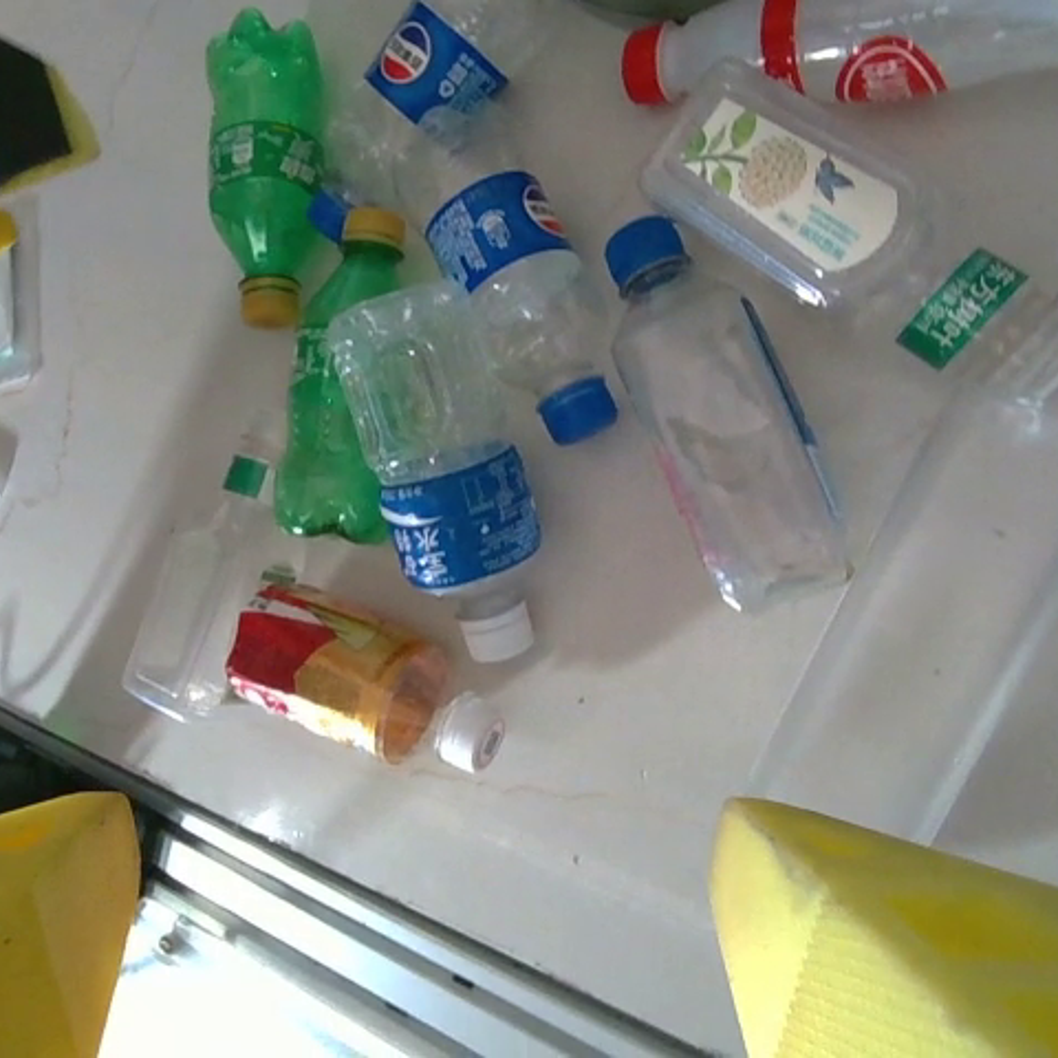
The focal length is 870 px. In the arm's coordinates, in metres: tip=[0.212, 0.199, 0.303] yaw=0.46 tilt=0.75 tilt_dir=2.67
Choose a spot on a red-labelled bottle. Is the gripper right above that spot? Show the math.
Red-labelled bottle: at (338, 673)
Where the gripper would land: (774, 685)
Gap right in the image: about -0.174 m
Gap up in the image: about 0.001 m
Image right, in the arm's axes = (cos(yaw), sin(yaw)) = (cos(0.46), sin(0.46)) = (0.896, 0.444)
Image up, in the arm's axes = (-sin(yaw), cos(yaw)) = (-0.444, 0.896)
Move = gap right * image right + gap up * image up = -0.174 * (0.896, 0.444) + 0.001 * (-0.444, 0.896) = (-0.156, -0.076) m
Target = tip + move = (0.212, 0.199) + (-0.156, -0.076) = (0.056, 0.123) m
Distance to move = sqrt((-0.156)^2 + (-0.076)^2) = 0.174 m
Lined up (within 0.02 m)? 0.174 >= 0.02, so no
